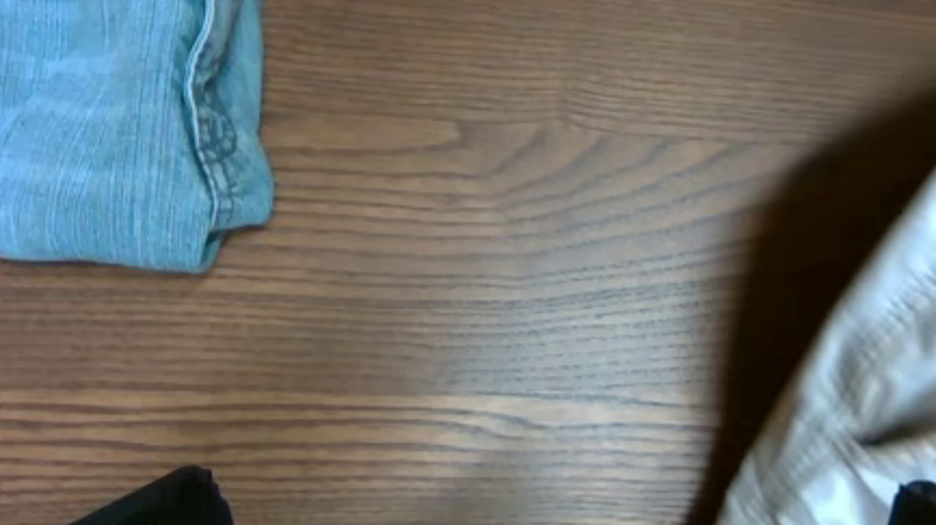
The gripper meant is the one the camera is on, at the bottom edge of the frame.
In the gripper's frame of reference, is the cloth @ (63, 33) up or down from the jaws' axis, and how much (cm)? 3.2 centimetres up.
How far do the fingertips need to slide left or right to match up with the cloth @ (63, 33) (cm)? 19.2 centimetres left.
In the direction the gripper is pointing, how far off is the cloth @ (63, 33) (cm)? Roughly 21.0 centimetres.
